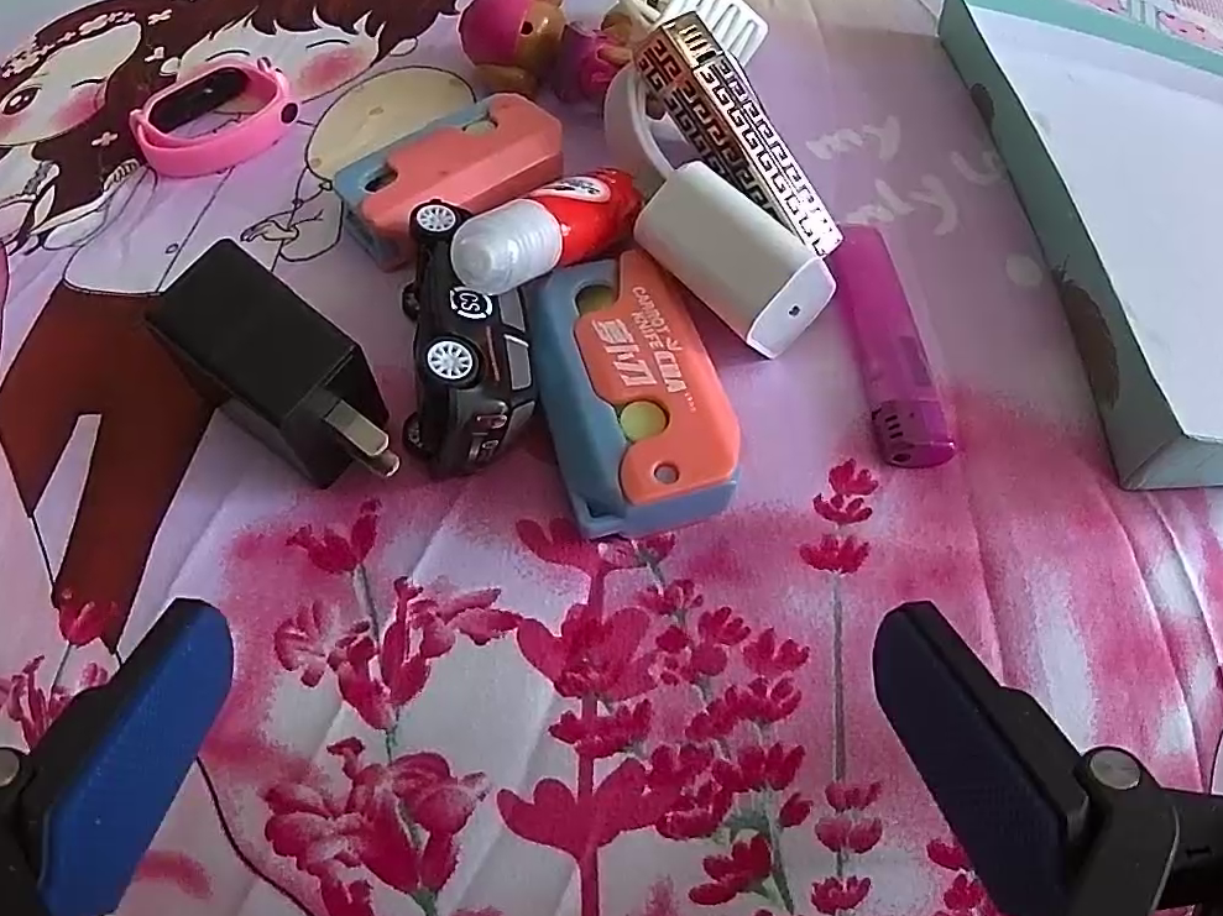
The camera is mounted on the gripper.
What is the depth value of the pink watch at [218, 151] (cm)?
24.7cm.
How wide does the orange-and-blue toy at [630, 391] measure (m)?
0.041m.
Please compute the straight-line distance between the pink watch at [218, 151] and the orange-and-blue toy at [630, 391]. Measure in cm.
18.0cm.
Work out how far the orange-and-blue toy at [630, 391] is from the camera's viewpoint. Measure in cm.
17.1cm.
